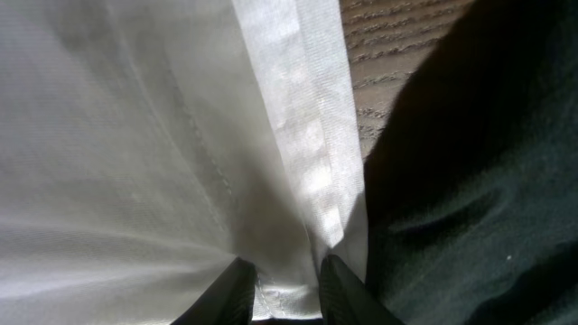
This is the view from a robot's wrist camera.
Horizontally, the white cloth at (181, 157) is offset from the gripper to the left.
